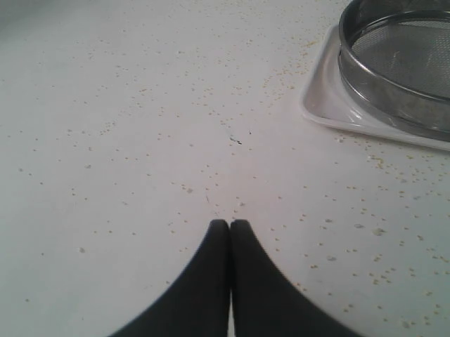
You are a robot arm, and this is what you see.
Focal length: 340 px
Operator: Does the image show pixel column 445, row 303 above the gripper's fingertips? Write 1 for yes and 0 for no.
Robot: 0
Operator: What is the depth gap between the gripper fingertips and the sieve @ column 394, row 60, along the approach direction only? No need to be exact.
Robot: Approximately 27 centimetres
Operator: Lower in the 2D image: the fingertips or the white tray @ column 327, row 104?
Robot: The fingertips
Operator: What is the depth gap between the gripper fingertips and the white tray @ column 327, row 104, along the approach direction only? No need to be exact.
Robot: Approximately 24 centimetres
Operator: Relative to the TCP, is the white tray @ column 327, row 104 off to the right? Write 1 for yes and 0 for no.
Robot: 1
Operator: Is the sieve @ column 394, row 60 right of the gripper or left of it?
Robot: Right
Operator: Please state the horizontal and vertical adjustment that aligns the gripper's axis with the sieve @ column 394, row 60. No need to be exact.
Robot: 18 centimetres to the right, then 4 centimetres up
